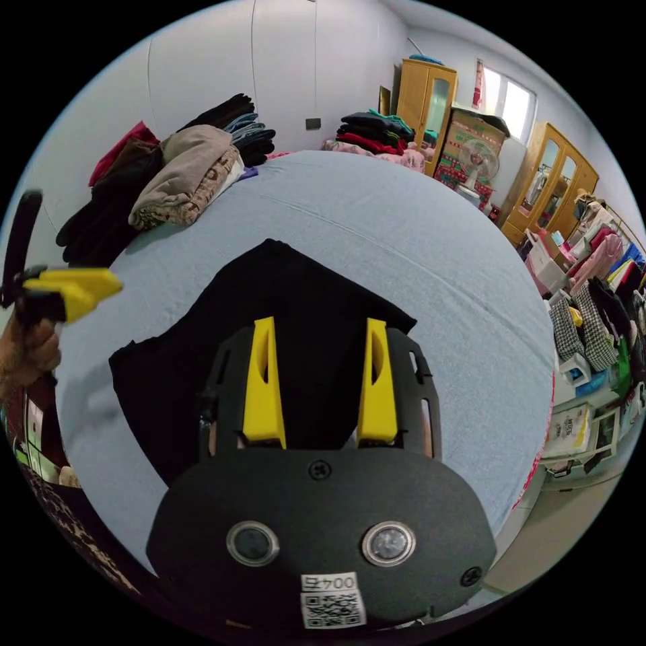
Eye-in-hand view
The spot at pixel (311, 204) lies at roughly 0.388 m from the camera.
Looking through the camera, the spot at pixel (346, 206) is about 0.383 m away.
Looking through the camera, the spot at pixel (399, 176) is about 0.528 m away.
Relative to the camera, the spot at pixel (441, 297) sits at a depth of 0.259 m.
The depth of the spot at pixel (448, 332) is 0.229 m.
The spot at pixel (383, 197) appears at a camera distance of 0.420 m.
